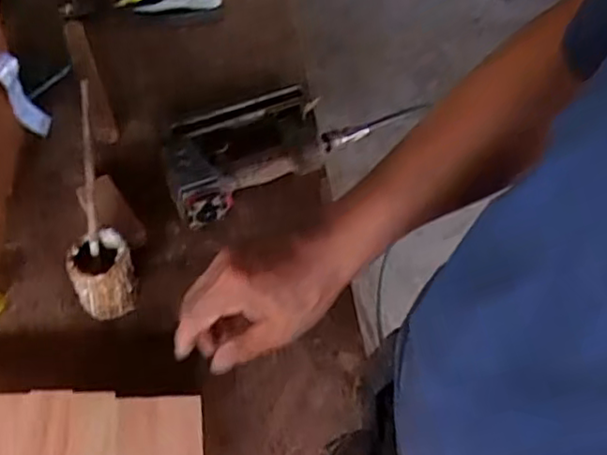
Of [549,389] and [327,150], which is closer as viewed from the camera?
[549,389]

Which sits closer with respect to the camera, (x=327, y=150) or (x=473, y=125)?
(x=473, y=125)

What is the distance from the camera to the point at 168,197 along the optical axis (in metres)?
0.761

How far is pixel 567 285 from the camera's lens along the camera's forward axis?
0.941ft

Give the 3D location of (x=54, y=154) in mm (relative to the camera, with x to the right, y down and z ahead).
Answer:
(-347, -103, 842)

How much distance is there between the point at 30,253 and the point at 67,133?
204mm

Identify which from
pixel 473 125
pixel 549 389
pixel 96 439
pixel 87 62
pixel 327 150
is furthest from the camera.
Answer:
pixel 87 62

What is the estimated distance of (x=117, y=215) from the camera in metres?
0.787

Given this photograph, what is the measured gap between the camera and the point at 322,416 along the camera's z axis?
66.8cm

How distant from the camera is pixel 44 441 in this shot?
54.4 centimetres

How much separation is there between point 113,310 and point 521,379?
0.502 meters

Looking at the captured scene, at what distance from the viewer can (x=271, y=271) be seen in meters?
0.470

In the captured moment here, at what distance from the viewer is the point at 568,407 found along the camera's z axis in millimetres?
270

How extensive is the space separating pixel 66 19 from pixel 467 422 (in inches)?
35.70

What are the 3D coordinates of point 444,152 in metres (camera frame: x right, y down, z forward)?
(0.093, -0.050, 0.466)

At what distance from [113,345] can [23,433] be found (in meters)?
0.161

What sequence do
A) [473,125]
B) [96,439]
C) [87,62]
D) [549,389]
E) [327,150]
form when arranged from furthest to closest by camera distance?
[87,62] > [327,150] > [96,439] > [473,125] > [549,389]

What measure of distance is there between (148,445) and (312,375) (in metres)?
0.199

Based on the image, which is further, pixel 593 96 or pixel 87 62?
pixel 87 62

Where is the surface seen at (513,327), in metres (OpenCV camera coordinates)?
(0.094, 0.047, 0.310)

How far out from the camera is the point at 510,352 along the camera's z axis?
307mm

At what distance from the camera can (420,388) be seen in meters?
0.368

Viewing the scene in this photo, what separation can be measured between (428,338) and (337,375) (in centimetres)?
33.2
